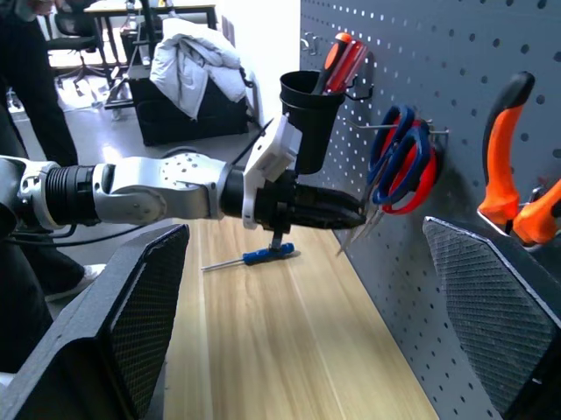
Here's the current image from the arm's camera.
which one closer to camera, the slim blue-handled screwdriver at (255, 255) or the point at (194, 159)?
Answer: Closer: the point at (194, 159)
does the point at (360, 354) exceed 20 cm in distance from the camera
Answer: yep
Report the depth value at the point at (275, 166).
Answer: The point at (275, 166) sits about 33.1 cm away.
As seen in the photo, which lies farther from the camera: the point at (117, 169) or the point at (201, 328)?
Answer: The point at (201, 328), by depth.
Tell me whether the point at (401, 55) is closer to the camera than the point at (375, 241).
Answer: yep
